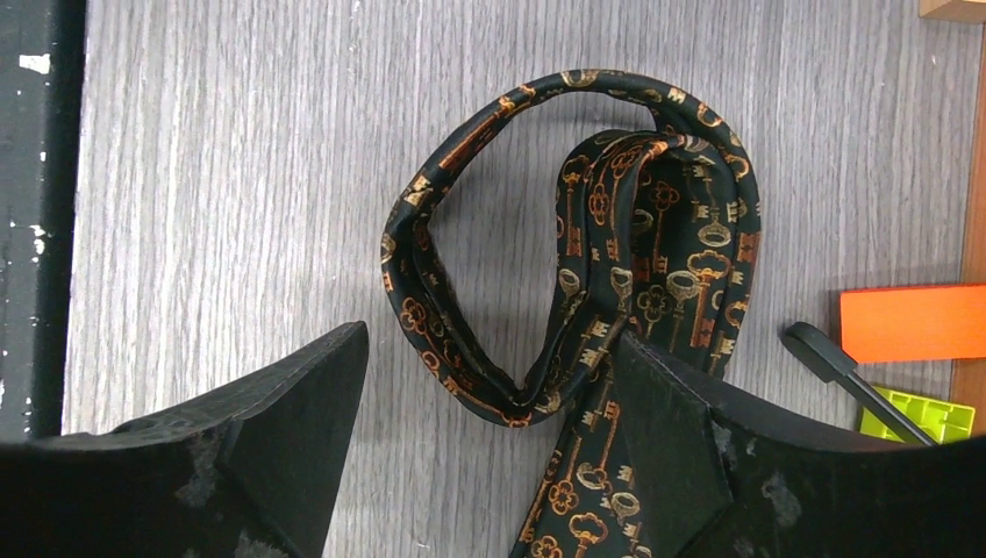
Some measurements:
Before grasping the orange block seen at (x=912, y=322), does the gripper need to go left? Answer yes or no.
No.
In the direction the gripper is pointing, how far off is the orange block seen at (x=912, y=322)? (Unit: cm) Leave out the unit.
1.3
